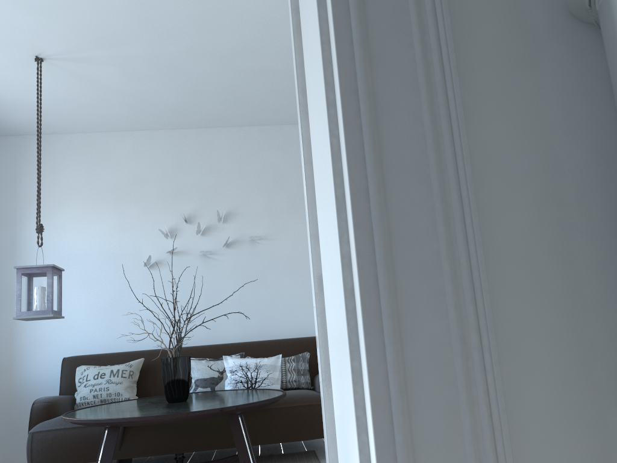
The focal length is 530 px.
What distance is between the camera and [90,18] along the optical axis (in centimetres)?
323

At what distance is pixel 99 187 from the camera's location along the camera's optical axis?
4756 mm

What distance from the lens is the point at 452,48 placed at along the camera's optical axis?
778 mm

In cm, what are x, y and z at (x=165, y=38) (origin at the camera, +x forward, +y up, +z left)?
(350, 132, 93)

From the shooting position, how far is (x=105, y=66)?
3.76 m

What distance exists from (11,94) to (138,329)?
209 cm

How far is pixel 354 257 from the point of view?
0.72m

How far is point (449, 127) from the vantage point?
2.48 feet

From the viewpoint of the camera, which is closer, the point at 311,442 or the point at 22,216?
the point at 311,442

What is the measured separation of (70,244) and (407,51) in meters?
4.46

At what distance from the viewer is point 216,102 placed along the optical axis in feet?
14.6

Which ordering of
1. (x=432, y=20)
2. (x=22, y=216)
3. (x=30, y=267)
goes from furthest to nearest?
(x=22, y=216)
(x=30, y=267)
(x=432, y=20)

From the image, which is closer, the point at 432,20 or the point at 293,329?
the point at 432,20

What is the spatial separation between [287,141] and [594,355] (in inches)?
174

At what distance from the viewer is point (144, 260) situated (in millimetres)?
4669

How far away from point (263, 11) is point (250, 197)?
1.88m

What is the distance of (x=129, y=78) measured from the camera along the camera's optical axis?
3.96 metres

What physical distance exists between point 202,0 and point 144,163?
2019 millimetres

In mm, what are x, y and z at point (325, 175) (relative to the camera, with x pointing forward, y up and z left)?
(847, 104, -26)

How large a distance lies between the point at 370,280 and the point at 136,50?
135 inches

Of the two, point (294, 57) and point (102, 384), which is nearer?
point (294, 57)

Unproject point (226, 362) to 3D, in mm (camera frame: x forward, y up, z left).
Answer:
(4087, -928, 629)

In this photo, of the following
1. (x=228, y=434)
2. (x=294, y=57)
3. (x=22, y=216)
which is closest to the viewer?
(x=294, y=57)
